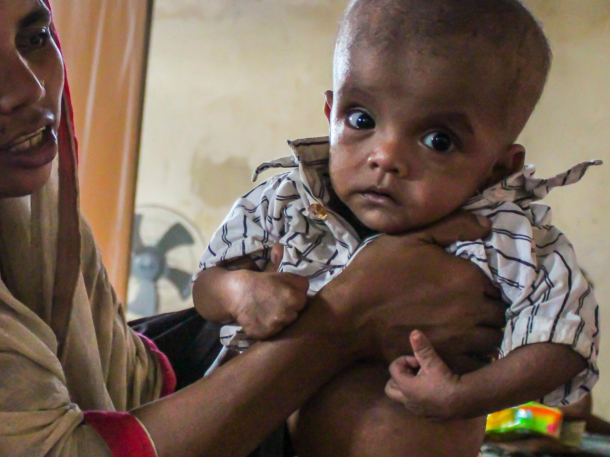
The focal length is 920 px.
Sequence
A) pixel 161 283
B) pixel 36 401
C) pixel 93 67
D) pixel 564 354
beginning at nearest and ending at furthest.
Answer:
pixel 36 401 → pixel 564 354 → pixel 93 67 → pixel 161 283

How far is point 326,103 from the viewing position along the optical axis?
1245 millimetres

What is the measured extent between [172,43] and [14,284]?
210 inches

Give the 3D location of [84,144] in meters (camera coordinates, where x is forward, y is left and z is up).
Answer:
(3.24, 0.80, 0.30)

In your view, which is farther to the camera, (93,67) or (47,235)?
(93,67)

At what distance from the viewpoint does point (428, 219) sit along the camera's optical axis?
1.16 meters

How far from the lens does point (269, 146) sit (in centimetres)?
616

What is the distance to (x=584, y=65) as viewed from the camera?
19.1 ft

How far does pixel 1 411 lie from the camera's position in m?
0.87

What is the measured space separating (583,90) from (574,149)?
1.19 feet

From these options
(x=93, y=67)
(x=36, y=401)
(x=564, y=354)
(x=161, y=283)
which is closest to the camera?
(x=36, y=401)

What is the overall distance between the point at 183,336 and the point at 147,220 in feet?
15.4

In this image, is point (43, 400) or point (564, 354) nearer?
point (43, 400)

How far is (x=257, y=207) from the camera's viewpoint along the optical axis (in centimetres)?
123

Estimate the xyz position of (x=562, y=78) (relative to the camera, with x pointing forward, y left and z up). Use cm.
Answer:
(584, -155, 92)

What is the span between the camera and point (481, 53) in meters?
1.11

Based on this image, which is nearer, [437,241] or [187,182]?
[437,241]

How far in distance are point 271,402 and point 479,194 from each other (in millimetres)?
384

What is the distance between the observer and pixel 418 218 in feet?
3.75

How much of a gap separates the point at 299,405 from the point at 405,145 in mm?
329

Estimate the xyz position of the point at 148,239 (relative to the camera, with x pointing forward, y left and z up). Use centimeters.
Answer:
(612, 106, -8)

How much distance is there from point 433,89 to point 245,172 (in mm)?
5072

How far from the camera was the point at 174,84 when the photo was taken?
247 inches
